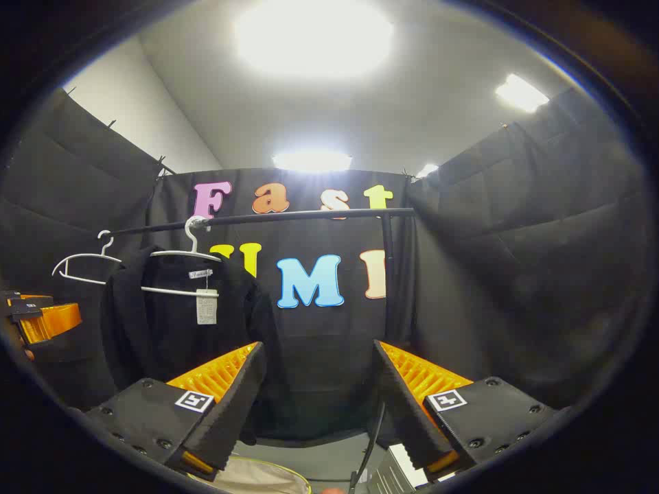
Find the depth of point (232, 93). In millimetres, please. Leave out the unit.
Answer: 1683
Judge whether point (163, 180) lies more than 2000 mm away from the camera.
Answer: No
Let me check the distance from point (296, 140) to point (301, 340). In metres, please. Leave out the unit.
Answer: 2.762
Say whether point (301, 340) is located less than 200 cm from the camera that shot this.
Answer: Yes
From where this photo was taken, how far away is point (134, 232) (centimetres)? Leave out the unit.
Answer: 43.5
